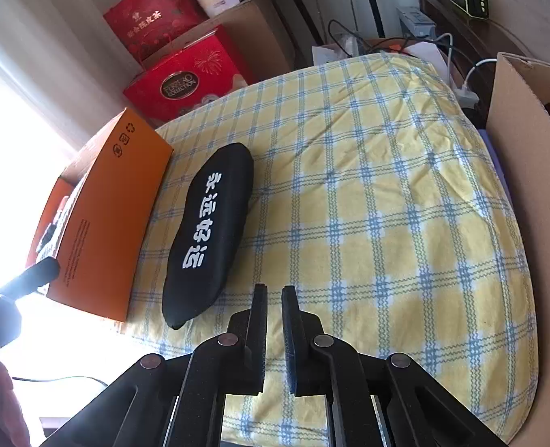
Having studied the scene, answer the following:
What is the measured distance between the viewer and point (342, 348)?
0.073m

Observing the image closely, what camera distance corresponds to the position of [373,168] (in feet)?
0.610

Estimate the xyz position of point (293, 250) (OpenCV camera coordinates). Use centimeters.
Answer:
(1.3, 2.0, 18.2)

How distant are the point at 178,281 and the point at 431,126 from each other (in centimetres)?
25.2

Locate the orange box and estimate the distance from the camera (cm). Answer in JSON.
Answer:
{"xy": [112, 216], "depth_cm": 21.9}

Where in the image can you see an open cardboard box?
[542,241]

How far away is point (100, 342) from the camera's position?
218 mm

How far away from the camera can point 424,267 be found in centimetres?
13.7

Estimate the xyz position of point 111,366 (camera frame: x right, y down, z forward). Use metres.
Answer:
(-0.178, 0.154, 0.195)

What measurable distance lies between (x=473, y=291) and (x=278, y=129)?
231 millimetres

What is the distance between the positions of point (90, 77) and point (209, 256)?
559 mm

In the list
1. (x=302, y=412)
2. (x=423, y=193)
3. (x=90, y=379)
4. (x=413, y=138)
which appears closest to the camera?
(x=302, y=412)

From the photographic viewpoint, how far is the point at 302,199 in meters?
0.199

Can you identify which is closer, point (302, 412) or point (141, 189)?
point (302, 412)

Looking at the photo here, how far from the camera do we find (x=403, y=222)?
157 millimetres

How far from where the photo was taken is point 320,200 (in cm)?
19.2

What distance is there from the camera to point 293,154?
22.6 cm

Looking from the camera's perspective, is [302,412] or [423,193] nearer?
[302,412]

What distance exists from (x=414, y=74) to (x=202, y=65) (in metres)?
0.476
